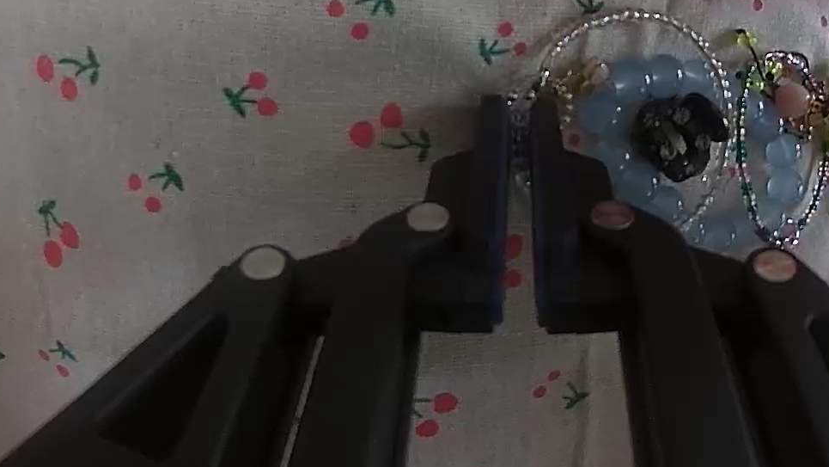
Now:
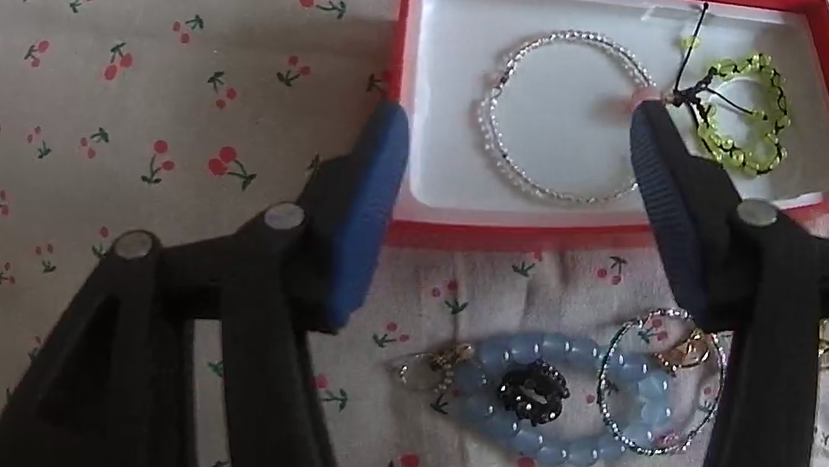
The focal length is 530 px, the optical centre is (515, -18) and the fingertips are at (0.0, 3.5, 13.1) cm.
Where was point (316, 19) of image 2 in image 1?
out of view
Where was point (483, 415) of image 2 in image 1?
[617, 166]
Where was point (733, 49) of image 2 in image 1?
out of view
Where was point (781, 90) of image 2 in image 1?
out of view
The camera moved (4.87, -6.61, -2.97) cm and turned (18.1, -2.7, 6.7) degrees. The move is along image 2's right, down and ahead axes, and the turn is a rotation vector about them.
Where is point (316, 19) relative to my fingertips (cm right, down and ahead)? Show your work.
In image 1: out of view, so can't triangulate
Depth by eye ~ 19.8 cm
Right of the camera ~ -7.8 cm
Down from the camera ~ 1.4 cm
Offset = (right, down, depth) - fingertips = (-7.8, 1.4, 19.8) - (0.0, 3.5, 13.1) = (-7.8, -2.1, 6.7) cm
Between the fingers? no
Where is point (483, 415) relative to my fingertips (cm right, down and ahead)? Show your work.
In image 1: (617, 166)
Lens distortion: too large to triangulate
Depth by eye ~ 13.5 cm
Right of the camera ~ -1.1 cm
Down from the camera ~ 14.7 cm
Offset = (right, down, depth) - fingertips = (-1.1, 14.7, 13.5) - (0.0, 3.5, 13.1) = (-1.1, 11.2, 0.4) cm
Between the fingers? no
